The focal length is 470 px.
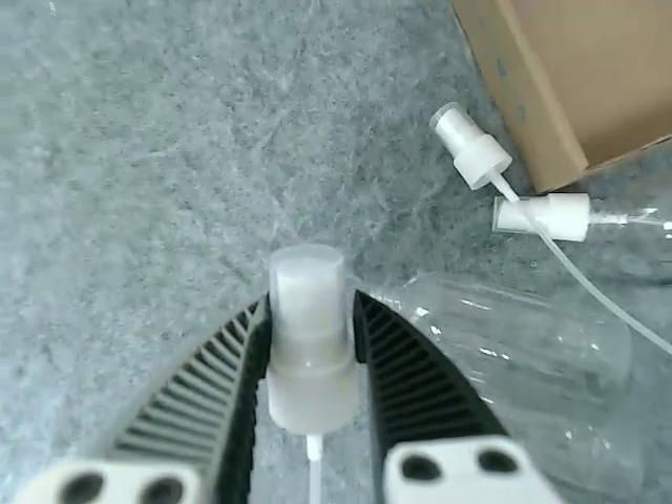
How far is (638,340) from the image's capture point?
22.1 centimetres

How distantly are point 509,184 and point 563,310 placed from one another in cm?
6.5

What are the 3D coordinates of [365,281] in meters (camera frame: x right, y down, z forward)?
(0.015, 0.013, 0.235)

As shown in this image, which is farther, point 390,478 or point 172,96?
point 172,96

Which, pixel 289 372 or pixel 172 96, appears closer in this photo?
pixel 289 372

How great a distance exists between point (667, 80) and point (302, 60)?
177mm

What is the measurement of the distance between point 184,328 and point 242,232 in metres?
0.058

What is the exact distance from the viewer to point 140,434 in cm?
8.4

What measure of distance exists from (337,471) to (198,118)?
0.631 ft

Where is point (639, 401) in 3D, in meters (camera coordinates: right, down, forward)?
(0.141, 0.067, 0.219)

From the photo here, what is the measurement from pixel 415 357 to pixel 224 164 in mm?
173

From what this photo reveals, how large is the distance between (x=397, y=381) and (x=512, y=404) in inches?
5.98

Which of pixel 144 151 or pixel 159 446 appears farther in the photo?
pixel 144 151

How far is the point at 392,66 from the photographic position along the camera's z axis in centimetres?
23.9

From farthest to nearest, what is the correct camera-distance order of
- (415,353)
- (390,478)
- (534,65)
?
(534,65) → (415,353) → (390,478)

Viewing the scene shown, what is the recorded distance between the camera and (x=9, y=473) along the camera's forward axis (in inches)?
9.99

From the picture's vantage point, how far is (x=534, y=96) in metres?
0.192

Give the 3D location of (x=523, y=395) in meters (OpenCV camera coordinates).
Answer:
(0.089, 0.066, 0.225)

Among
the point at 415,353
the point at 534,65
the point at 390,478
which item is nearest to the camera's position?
the point at 390,478

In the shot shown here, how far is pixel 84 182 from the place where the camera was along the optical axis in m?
0.255

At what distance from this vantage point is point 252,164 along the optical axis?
0.799 ft

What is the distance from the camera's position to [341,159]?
23.9cm

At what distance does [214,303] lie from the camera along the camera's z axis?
0.243 meters
